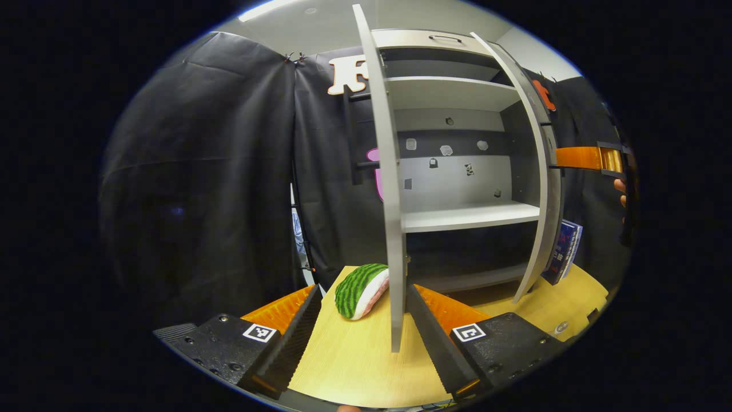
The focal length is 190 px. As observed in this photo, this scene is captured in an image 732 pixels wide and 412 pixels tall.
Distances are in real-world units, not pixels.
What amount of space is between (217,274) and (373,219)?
0.614 m

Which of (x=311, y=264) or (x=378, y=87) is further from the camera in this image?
(x=311, y=264)

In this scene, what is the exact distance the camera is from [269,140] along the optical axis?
55.0 centimetres

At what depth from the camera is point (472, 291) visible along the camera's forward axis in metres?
0.474

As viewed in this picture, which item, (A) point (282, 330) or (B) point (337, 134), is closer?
(A) point (282, 330)

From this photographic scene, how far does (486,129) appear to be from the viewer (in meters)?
0.535

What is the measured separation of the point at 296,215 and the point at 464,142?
744 mm

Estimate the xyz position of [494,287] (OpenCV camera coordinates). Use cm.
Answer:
(43.9, 30.2, 45.3)

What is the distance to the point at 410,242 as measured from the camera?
644mm

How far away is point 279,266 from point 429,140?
775 millimetres

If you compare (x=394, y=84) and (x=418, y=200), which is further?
(x=418, y=200)

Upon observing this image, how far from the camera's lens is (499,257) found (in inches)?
17.40

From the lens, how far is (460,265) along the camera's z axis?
0.465m

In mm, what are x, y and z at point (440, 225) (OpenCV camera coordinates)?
(164, 42, 375)

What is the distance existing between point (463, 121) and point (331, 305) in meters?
0.876

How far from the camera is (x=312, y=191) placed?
2.307ft

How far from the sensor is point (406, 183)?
647 millimetres
